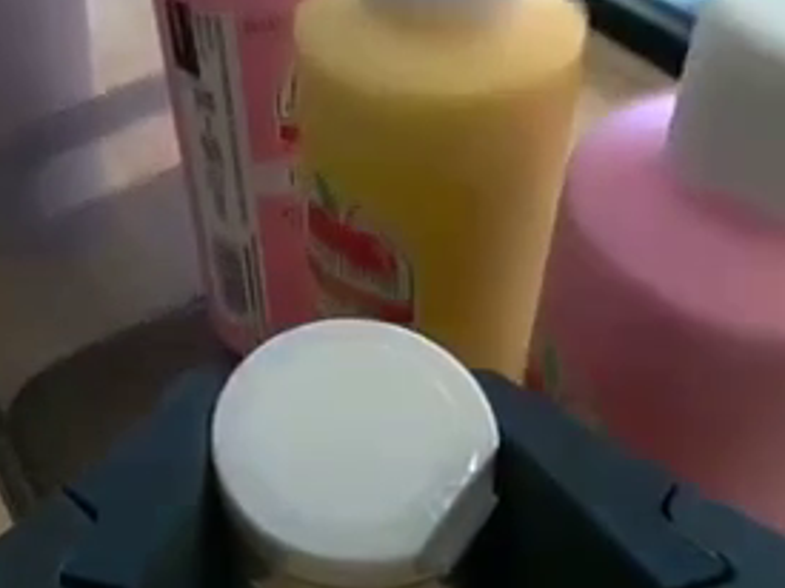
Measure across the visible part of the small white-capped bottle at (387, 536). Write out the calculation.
True size ≈ 2.0 cm
Opposite edges: (236, 538), (476, 535)
Size in the image = sqrt((476 - 236)^2 + (538 - 535)^2) = 240 px
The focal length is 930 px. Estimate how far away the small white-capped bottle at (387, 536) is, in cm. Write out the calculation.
Distance from the camera = focal length * true size / size in the image = 930 * 2.0 / 240 = 7.8 cm
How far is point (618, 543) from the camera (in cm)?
6.4
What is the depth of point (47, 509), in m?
0.069
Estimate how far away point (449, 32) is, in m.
0.141
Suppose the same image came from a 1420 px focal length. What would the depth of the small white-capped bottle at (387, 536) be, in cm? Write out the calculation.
Distance from the camera = focal length * true size / size in the image = 1420 * 2.0 / 240 = 11.8 cm
